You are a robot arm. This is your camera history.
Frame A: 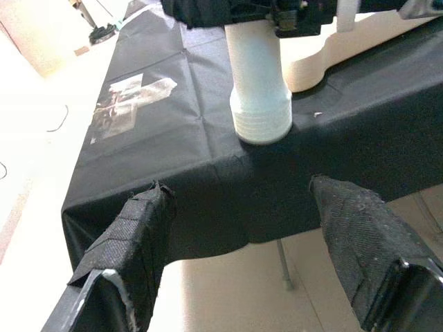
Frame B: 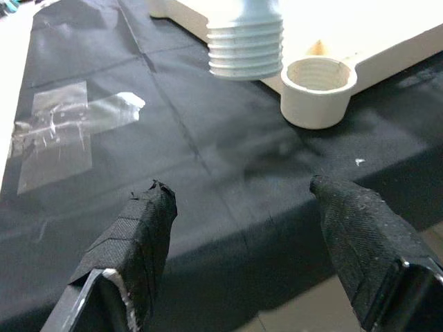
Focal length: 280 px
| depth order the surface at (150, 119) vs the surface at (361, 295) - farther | surface at (150, 119) |
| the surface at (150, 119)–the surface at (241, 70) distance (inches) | 5 |
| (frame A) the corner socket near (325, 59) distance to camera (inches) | 11 |
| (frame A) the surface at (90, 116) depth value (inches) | 15 |
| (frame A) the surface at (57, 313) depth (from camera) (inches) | 2 |
